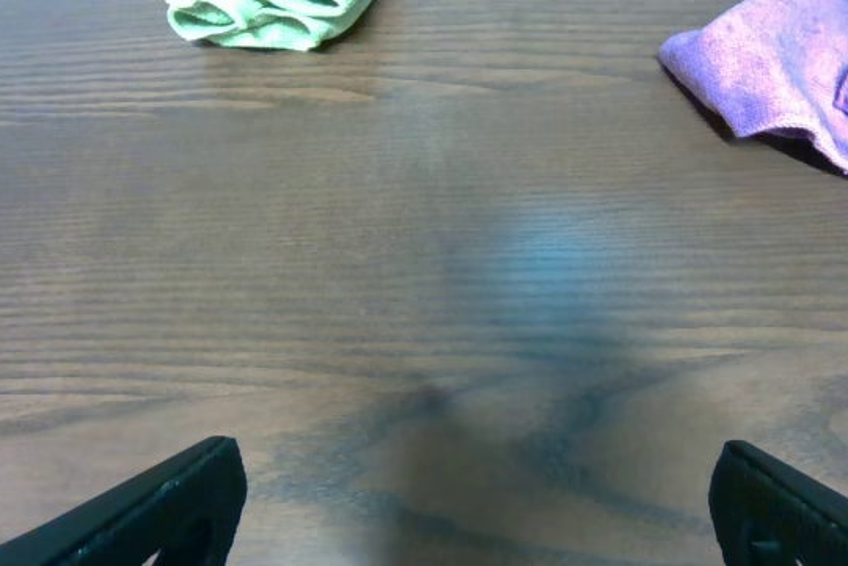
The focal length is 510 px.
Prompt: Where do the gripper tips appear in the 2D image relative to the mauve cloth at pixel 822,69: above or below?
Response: below

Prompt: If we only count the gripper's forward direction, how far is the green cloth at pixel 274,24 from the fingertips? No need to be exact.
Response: 11 in

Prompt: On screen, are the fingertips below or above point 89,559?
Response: above

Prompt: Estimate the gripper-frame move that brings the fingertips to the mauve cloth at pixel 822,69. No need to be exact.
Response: 8 in right, 2 in up, 10 in forward

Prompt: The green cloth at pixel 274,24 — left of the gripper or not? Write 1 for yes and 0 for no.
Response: 1

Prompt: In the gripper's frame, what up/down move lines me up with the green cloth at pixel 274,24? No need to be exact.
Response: 3 in up

